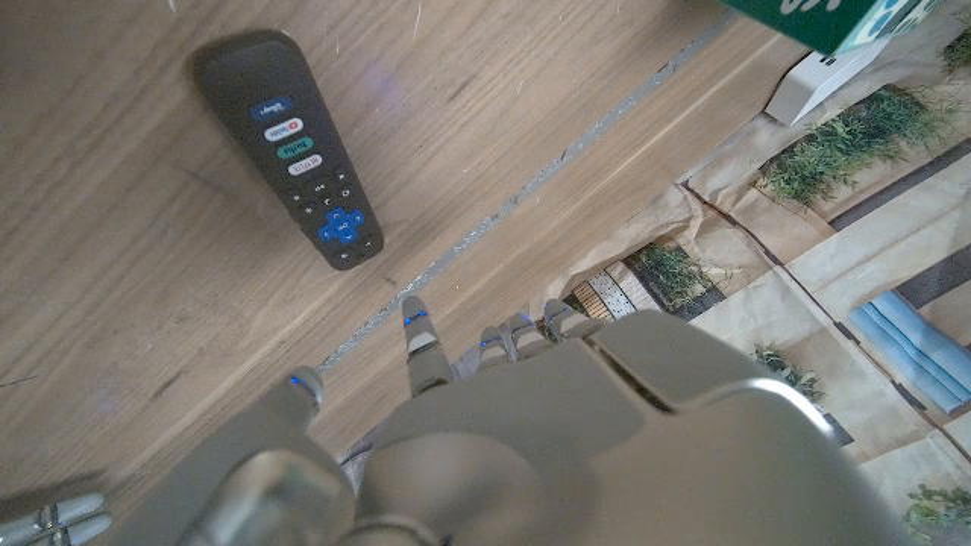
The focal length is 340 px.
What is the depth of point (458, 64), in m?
0.194
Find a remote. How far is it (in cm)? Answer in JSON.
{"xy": [254, 78], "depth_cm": 13.3}
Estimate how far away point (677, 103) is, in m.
0.365
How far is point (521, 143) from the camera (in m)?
0.271
